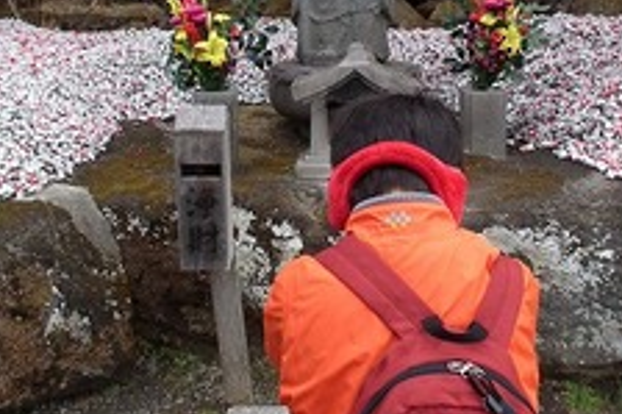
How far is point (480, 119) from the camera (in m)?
4.613
